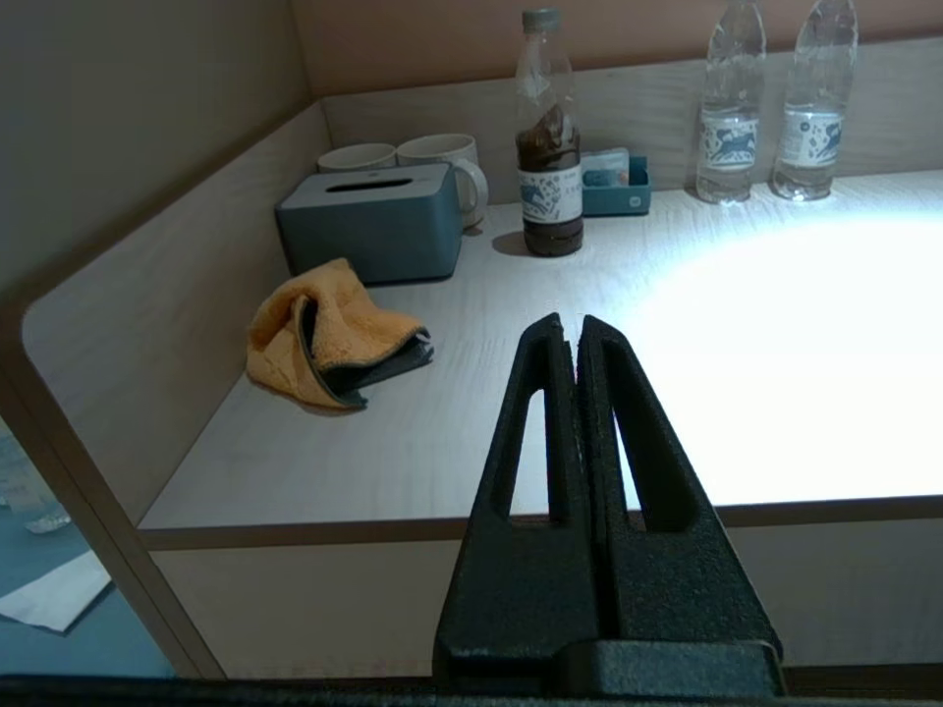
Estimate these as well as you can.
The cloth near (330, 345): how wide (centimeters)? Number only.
10.9

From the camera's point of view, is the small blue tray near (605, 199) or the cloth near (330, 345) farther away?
small blue tray

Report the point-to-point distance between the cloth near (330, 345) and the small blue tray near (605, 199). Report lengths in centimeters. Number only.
39.0

